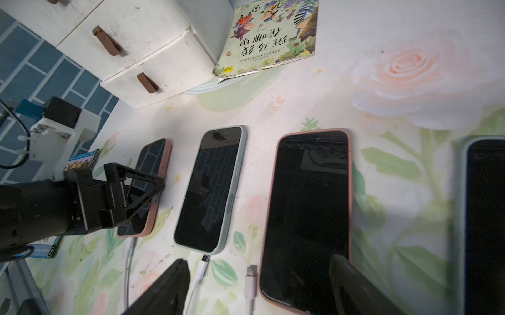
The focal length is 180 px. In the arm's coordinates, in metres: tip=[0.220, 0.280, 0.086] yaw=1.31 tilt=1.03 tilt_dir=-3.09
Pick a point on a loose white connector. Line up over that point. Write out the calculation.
Loose white connector: at (251, 275)
Where the gripper would land: (293, 264)
Gap right in the picture ≈ -0.042 m
Gap up in the picture ≈ -0.009 m
Picture right, in the arm's axes = (cos(yaw), sin(yaw)) = (cos(1.31), sin(1.31)) = (0.258, 0.966)
Picture up, in the arm's axes = (-sin(yaw), cos(yaw)) = (-0.966, 0.258)
Move = gap right × picture right + gap up × picture up = -0.042 × (0.258, 0.966) + (-0.009) × (-0.966, 0.258) = (-0.002, -0.043) m
Goal = tip + move = (0.220, 0.280) + (-0.002, -0.043) = (0.218, 0.237) m
Length of the move = √((-0.002)² + (-0.043)²) = 0.043 m
Lined up already (within 0.02 m)? 0.043 ≥ 0.02, so no
